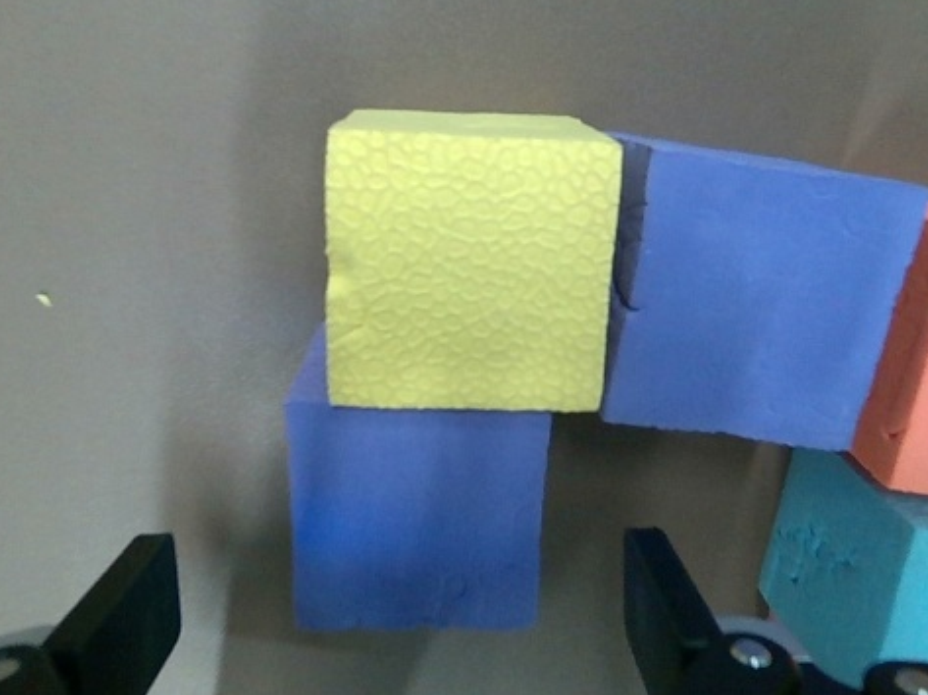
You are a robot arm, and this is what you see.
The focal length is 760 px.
<question>Is it wrong to say that the light blue block at pixel (876, 574) sits right of the yellow block at pixel (471, 224) from the camera's point of view?</question>
<answer>No.</answer>
<question>If the wrist camera were rolled a full turn about its viewing axis before the shot, which side of the purple block at pixel (414, 503) would the placed blue cube at pixel (758, 267) appear on, left or right?</question>
<answer>Right.</answer>
<question>After a horizontal flip of the picture, would the light blue block at pixel (876, 574) sit further to the right or left than the yellow block at pixel (471, 224)?</question>
<answer>Left.</answer>
<question>If a hook dragged the placed blue cube at pixel (758, 267) horizontally until it reached the nearer side edge of the picture, would it move left or right?</question>
<answer>Right.</answer>
<question>If pixels are streamed from the bottom row upward, does the light blue block at pixel (876, 574) arrive after the yellow block at pixel (471, 224)?</question>
<answer>No.</answer>
